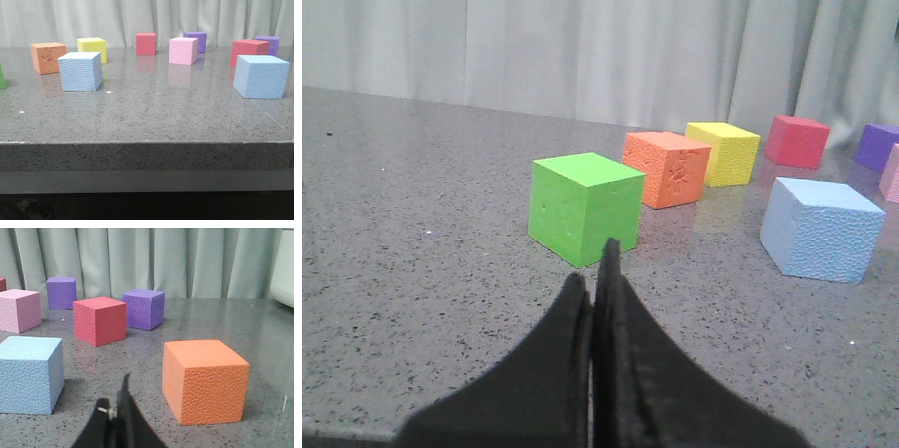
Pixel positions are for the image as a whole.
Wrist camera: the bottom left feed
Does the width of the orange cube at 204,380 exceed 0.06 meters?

yes

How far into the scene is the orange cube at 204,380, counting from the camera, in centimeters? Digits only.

26.9

